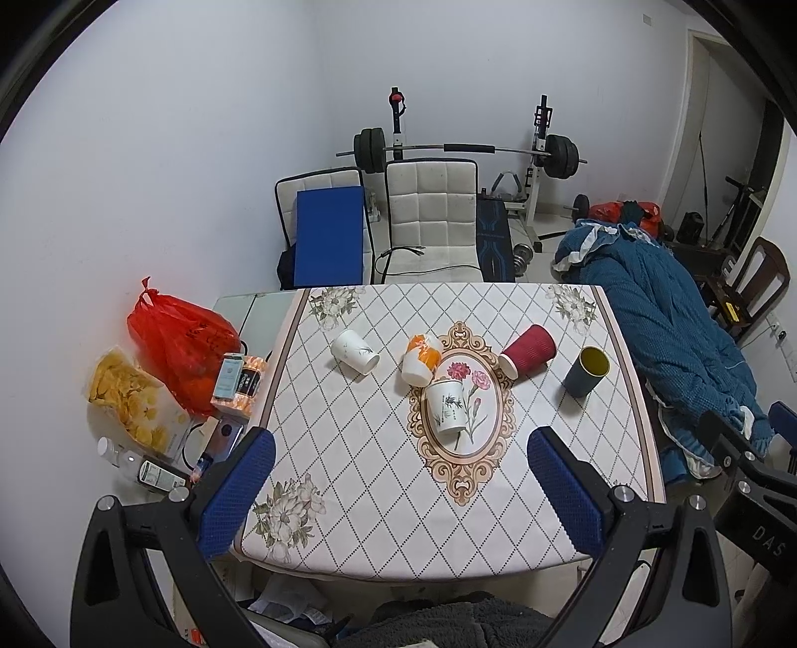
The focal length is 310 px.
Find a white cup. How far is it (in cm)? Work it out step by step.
Position in the image: (355, 352)
Opposite edges: (336, 337), (371, 371)
Size in pixels = √((371 − 336)² + (371 − 337)²) = 49 px
True size ≈ 10.0 cm
Depth = focal length × true size / size in pixels = 310 × 10.0 / 49 = 63.3 cm
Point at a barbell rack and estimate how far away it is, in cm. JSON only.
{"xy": [464, 149], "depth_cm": 166.1}
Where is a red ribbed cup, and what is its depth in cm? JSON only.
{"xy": [529, 349], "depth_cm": 57.2}
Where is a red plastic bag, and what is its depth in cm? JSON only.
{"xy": [182, 339], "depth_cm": 54.5}
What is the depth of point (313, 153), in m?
1.511
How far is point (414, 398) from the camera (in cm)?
60.5
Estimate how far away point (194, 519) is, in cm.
6.0
